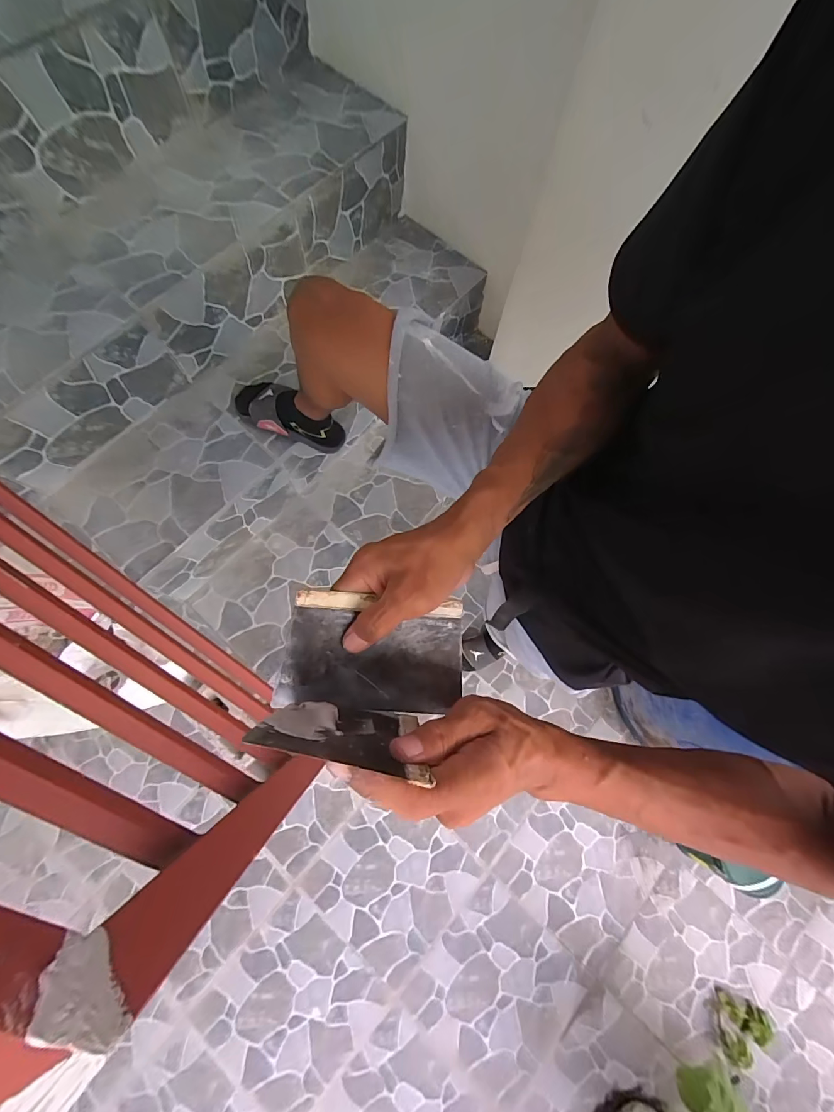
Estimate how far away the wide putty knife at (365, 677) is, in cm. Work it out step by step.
Edge pixels: (285, 647), (461, 656)
Physical size across the line of sight ≈ 13.0 cm
Size in pixels = √((461 - 285)² + (656 - 647)²) = 176 px
Focal length ≈ 400 px
Distance = focal length · physical size / size in pixels = 400 · 13.0 / 176 = 29.5 cm
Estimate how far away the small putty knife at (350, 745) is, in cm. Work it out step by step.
Edge pixels: (247, 733), (435, 779)
Physical size across the line of sight ≈ 11.6 cm
Size in pixels = √((435 - 247)² + (779 - 733)²) = 194 px
Distance = focal length · physical size / size in pixels = 400 · 11.6 / 194 = 23.9 cm
